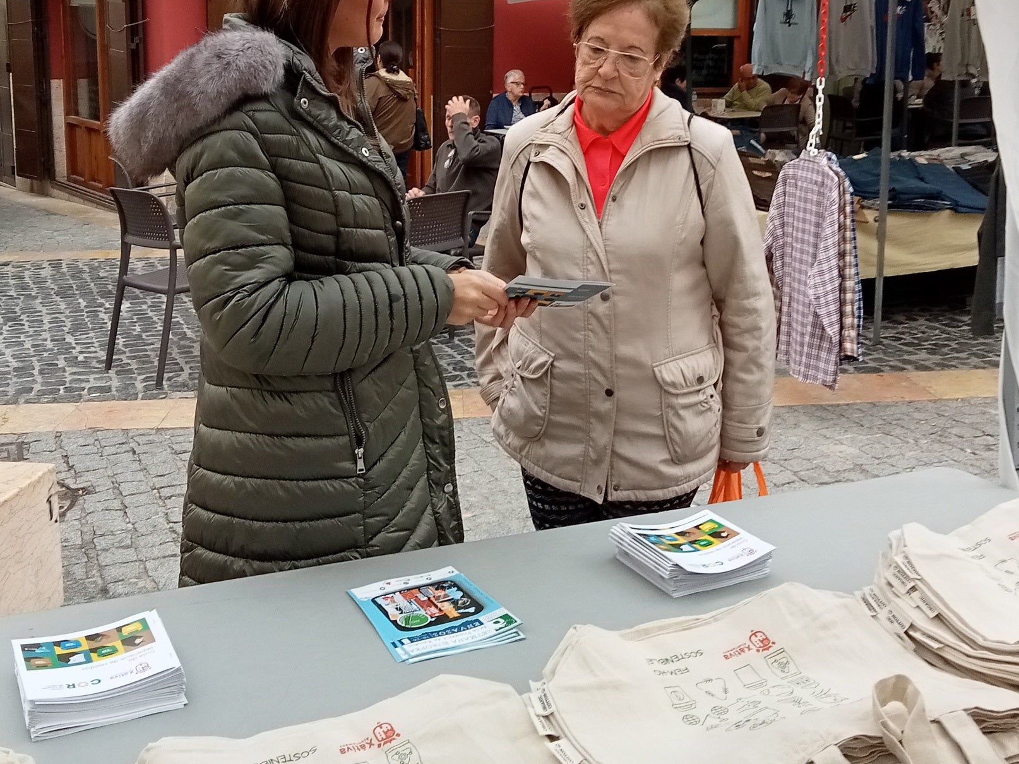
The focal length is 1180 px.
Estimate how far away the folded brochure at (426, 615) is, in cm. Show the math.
Edges: (348, 592), (524, 638)
Physical span ≈ 28.5 cm
Apparent span = √((524 - 348)² + (638 - 592)²) = 182 px
Distance = focal length · physical span / apparent span = 1180 · 28.5 / 182 = 184.8 cm
